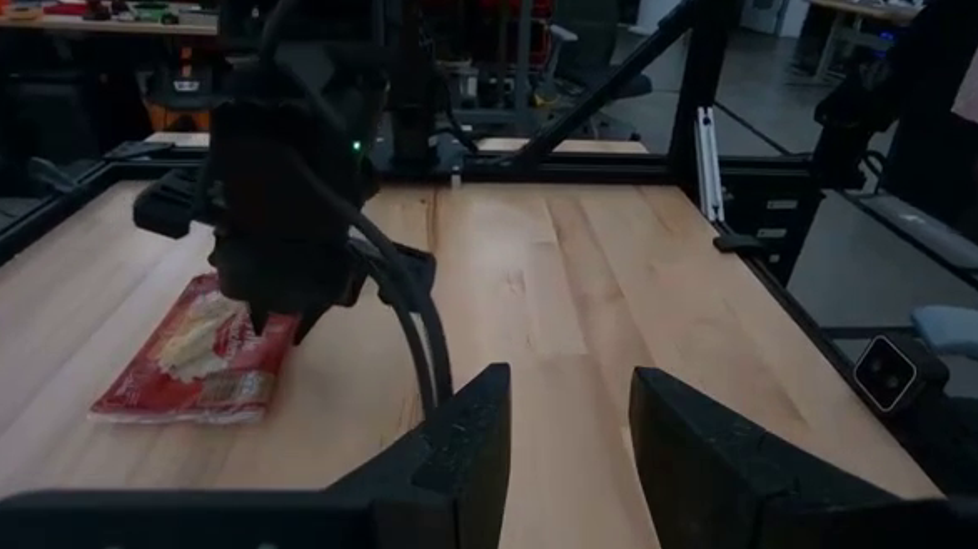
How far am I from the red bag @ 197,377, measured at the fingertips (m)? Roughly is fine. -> 0.36 m
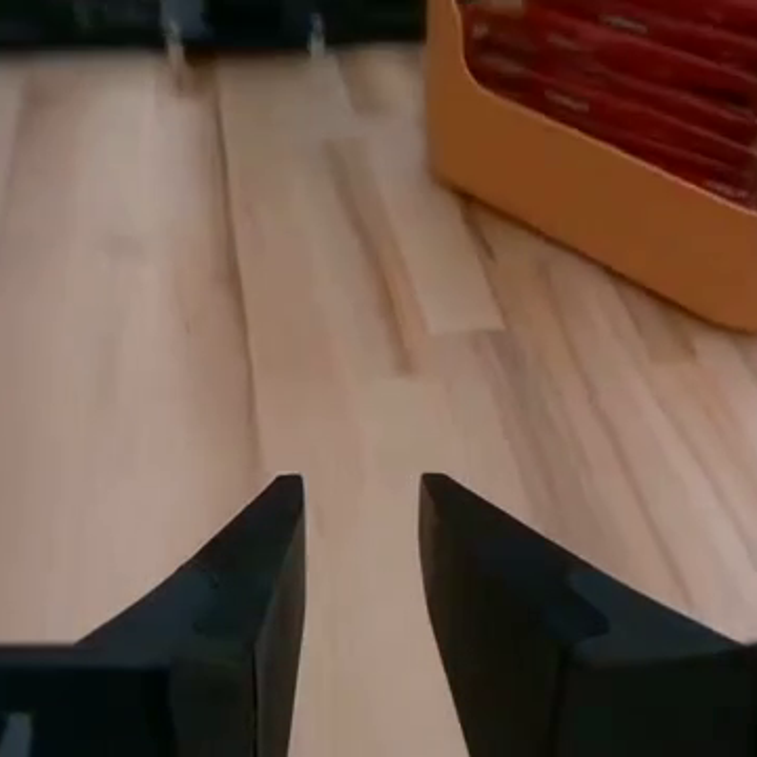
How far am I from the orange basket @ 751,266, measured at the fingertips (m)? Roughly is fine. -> 0.30 m
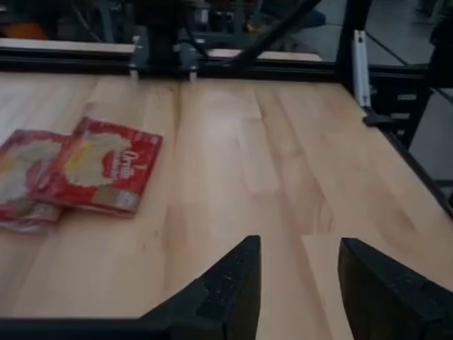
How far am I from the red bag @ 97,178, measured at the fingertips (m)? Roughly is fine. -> 0.34 m
